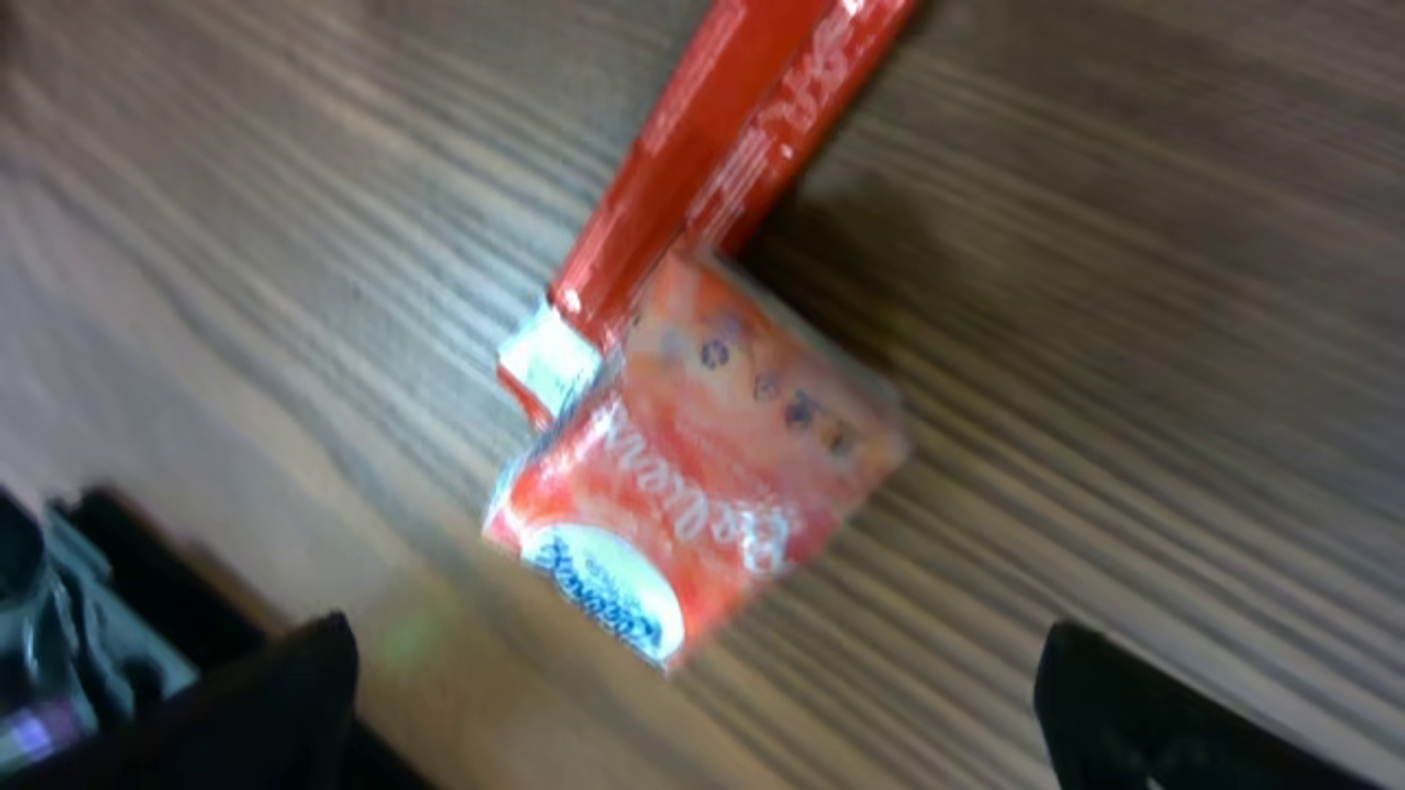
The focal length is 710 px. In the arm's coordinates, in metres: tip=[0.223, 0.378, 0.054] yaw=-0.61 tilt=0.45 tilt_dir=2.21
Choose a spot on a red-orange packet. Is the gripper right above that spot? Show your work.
Red-orange packet: at (690, 483)
Going straight down, the gripper lands at: (772, 549)
Gap right in the picture: about -0.014 m
Gap up in the picture: about 0.011 m
Picture right, in the arm's axes = (cos(yaw), sin(yaw)) = (cos(-0.61), sin(-0.61)) = (0.820, -0.573)
Picture up, in the arm's axes = (-sin(yaw), cos(yaw)) = (0.573, 0.820)
Move = gap right * picture right + gap up * picture up = -0.014 * (0.820, -0.573) + 0.011 * (0.573, 0.820) = (-0.005, 0.017) m
New position = tip + move = (0.223, 0.378) + (-0.005, 0.017) = (0.218, 0.395) m
Length of the move = sqrt((-0.005)^2 + 0.017^2) = 0.018 m
Lined up (within 0.02 m)? 0.018 < 0.02, so yes
